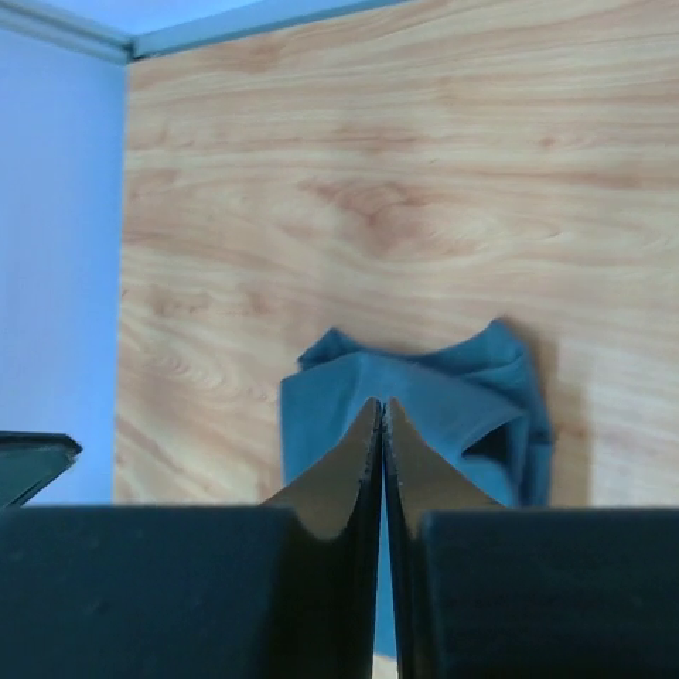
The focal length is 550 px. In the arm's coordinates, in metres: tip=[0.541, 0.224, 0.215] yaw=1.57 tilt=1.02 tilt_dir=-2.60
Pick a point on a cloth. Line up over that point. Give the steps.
Cloth: pixel (470, 396)
Going straight down, the gripper lands at: (620, 361)
Offset right in the picture ≈ -0.076 m
Offset up in the picture ≈ -0.023 m
Picture right, in the arm's axes = (cos(yaw), sin(yaw)) = (cos(1.57), sin(1.57)) = (0.001, 1.000)
Picture up, in the arm's axes = (-sin(yaw), cos(yaw)) = (-1.000, 0.001)
Move = offset right × picture right + offset up × picture up = -0.076 × (0.001, 1.000) + (-0.023) × (-1.000, 0.001) = (0.023, -0.076) m
New position = tip + move = (0.541, 0.224) + (0.023, -0.076) = (0.564, 0.148) m
Length of the move = √(0.023² + (-0.076)²) = 0.079 m
Lined up to begin with (within 0.02 m)? 0.079 ≥ 0.02, so no
